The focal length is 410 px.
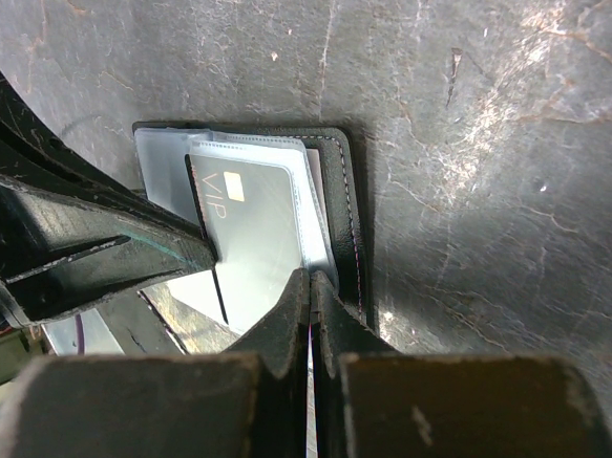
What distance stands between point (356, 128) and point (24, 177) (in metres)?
0.122

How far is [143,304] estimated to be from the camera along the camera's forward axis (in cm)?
32.4

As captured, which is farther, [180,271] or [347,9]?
[180,271]

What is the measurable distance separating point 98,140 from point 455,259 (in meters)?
0.268

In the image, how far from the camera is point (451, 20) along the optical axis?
0.093m

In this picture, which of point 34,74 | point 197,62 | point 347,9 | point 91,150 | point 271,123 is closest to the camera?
point 347,9

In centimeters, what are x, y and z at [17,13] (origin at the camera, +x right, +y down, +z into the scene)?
(-23.3, -17.5, 33.6)

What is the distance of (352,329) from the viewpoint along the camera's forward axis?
0.090 m

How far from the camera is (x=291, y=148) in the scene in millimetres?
128

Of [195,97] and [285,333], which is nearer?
[285,333]

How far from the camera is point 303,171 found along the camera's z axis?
0.419 feet

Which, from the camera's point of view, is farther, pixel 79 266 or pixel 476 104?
pixel 79 266

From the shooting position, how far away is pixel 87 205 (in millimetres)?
162

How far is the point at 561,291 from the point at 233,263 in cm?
12.4

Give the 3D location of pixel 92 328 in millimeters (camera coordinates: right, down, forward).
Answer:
(-252, 118, 490)

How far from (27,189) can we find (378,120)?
5.04 inches

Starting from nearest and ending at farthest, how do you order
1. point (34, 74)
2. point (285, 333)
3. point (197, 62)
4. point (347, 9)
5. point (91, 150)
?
point (285, 333) → point (347, 9) → point (197, 62) → point (91, 150) → point (34, 74)

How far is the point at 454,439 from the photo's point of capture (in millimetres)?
30

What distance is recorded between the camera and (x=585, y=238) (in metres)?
0.087

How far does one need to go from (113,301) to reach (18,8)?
0.249m

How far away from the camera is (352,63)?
0.117 metres

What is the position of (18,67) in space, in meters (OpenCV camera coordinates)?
(-0.269, -0.151, 0.388)

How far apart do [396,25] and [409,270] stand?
2.70 inches
